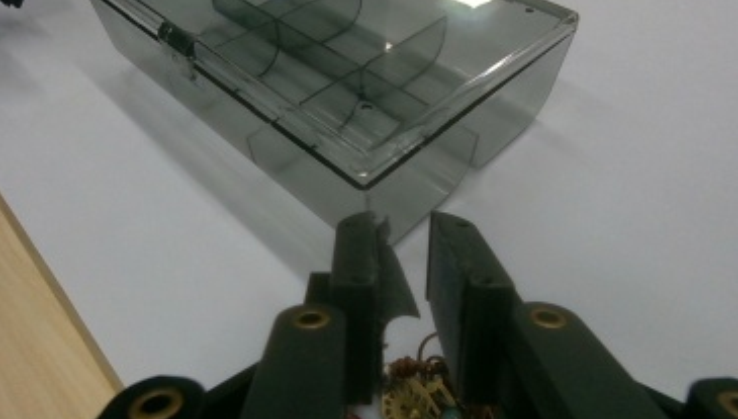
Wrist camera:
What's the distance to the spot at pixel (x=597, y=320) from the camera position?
About 153 millimetres
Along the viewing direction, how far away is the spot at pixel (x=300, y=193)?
About 176 millimetres
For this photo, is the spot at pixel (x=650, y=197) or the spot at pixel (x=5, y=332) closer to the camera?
The spot at pixel (x=5, y=332)
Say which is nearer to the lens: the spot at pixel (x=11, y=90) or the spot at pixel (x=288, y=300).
The spot at pixel (x=288, y=300)
